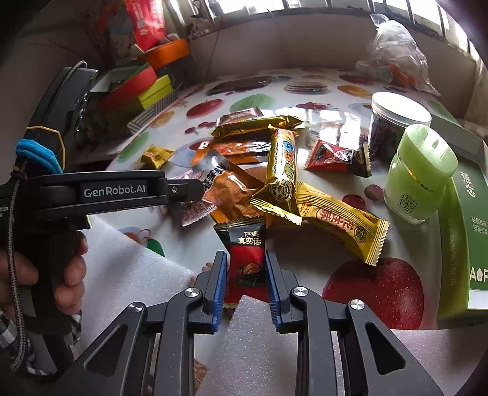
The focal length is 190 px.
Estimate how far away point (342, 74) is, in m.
0.355
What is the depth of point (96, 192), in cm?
6.5
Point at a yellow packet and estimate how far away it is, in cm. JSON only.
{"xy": [360, 230], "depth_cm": 10.8}
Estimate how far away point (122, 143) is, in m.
0.425
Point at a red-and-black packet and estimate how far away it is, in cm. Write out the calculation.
Position in the image: (243, 237)
Endpoints: (239, 220), (248, 295)
Size in pixels = √((248 - 239)² + (295 - 220)²) = 76 px
Real size ≈ 5.2 cm
Depth = focal length × real size / size in pixels = 190 × 5.2 / 76 = 13.0 cm
